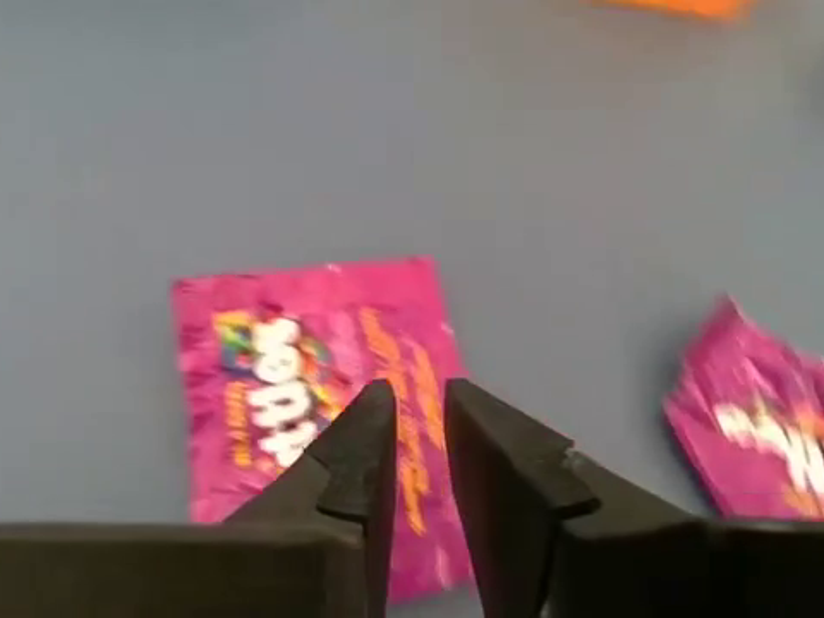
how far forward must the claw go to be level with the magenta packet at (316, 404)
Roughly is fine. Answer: 25mm.
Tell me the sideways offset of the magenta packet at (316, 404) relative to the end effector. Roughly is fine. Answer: Left: 22mm.
